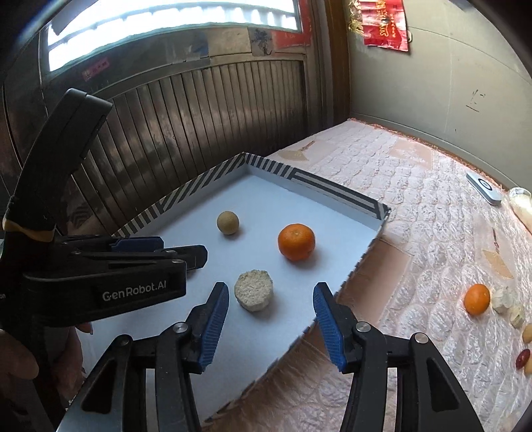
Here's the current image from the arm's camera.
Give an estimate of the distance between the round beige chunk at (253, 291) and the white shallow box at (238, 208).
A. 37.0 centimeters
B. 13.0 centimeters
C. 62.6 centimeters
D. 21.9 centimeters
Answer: B
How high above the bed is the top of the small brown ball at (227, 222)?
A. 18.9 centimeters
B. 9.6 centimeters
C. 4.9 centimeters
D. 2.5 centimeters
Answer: D
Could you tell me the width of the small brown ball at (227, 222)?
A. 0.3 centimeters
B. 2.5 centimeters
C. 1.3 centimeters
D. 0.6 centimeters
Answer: B
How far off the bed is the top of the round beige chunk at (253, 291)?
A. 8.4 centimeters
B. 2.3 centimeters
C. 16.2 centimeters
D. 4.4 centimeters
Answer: B
